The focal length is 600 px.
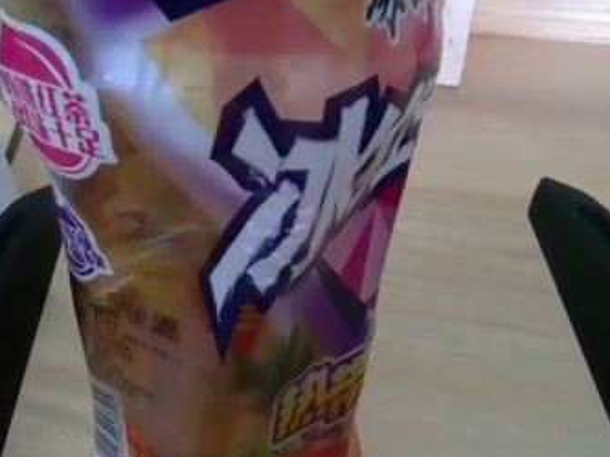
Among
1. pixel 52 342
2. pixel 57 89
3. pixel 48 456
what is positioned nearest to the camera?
pixel 57 89

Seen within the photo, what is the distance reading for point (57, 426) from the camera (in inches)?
7.19

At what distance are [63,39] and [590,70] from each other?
16.70 inches

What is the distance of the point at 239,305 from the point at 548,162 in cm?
27.8

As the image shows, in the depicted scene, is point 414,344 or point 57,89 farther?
point 414,344

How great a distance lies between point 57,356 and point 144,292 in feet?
0.478

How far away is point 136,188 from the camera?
2.59 inches

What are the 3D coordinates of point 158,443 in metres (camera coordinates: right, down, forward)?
(-0.025, 0.037, 0.102)

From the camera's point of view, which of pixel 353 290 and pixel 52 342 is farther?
pixel 52 342

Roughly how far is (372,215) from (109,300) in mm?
38

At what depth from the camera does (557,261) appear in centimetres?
11.7

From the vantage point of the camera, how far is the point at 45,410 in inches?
7.34

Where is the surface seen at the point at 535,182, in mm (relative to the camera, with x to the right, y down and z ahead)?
(112, -23, 304)

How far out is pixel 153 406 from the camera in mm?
96

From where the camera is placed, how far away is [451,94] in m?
0.377

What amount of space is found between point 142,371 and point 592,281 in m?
0.075

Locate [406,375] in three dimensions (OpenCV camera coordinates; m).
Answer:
(0.034, 0.050, 0.208)

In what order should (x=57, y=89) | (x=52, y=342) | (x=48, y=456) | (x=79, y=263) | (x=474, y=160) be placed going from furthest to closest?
1. (x=474, y=160)
2. (x=52, y=342)
3. (x=48, y=456)
4. (x=79, y=263)
5. (x=57, y=89)

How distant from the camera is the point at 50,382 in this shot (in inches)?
7.67

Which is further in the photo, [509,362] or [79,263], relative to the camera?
[509,362]

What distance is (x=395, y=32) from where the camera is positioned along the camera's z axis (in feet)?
0.204

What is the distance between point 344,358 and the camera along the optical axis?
0.098m

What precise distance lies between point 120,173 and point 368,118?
28 mm
